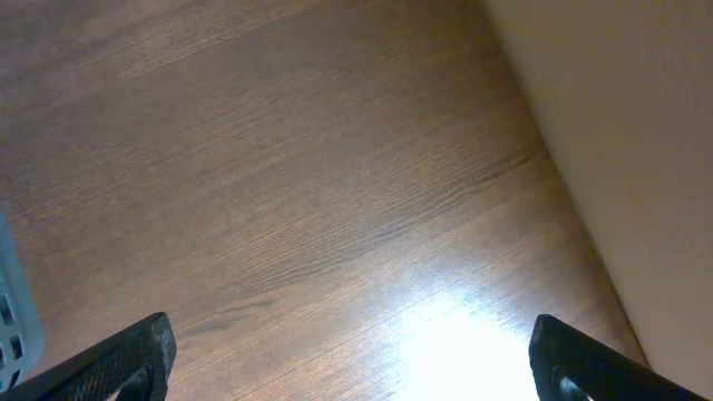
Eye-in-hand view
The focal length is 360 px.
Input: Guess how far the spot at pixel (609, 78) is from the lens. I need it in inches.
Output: 13.3in
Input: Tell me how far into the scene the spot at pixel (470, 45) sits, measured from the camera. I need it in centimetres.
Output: 43.3cm
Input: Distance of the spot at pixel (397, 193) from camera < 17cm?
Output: no
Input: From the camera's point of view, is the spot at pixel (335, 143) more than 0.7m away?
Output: no
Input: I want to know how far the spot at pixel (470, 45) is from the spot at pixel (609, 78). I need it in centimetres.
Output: 15.7cm
